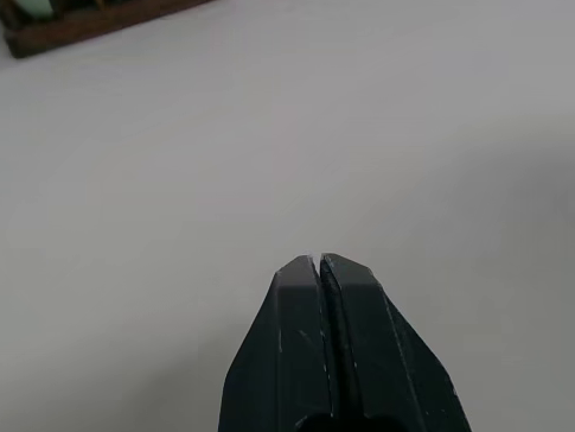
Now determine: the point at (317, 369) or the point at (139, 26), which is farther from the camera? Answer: the point at (139, 26)
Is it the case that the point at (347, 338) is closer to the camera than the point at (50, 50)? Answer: yes
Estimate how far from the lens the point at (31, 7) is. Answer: 39.7 centimeters
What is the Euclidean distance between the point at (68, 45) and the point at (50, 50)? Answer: 1.6 centimeters
